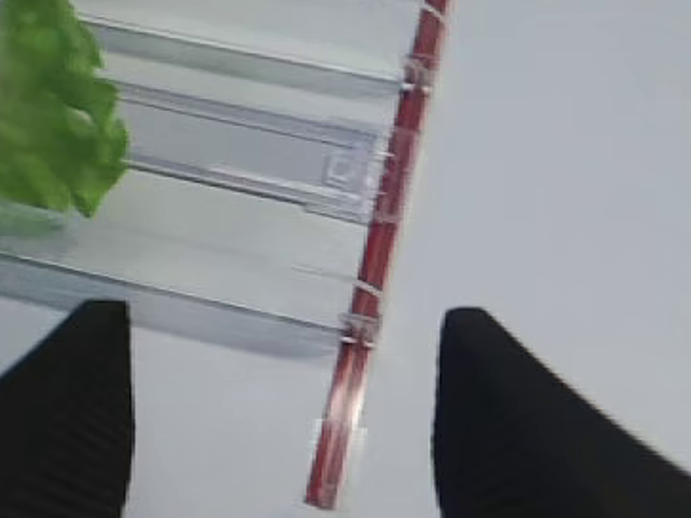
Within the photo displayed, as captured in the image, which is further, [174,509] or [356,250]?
[356,250]

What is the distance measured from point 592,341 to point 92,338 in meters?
0.261

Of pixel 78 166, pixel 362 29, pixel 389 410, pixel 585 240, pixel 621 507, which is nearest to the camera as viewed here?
pixel 621 507

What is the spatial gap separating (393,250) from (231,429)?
86 millimetres

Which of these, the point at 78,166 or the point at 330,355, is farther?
the point at 330,355

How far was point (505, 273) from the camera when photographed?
345mm

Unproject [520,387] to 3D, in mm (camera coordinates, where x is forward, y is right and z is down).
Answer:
(97, 18, 13)

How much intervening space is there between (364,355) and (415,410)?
2.5cm

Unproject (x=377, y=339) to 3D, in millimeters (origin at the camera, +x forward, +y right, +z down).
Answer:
(333, 11, 28)

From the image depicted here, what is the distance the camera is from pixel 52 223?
0.325 meters

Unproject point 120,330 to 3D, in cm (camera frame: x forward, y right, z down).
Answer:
(11.2, -2.7, 0.9)

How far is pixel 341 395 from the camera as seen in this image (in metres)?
0.326

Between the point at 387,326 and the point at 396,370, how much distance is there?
0.052ft

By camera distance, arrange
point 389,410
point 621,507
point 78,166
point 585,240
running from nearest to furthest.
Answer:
point 621,507 < point 78,166 < point 389,410 < point 585,240

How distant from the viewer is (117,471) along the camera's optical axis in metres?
0.114

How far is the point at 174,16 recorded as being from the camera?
14.88 inches

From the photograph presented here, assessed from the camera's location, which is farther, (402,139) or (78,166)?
(402,139)

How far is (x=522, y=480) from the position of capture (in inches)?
3.48

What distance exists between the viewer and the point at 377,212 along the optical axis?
0.351 meters

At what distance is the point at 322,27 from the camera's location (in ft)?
1.243

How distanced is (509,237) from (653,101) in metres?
0.086

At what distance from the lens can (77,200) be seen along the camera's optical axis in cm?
30.9

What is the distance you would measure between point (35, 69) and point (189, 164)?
83mm
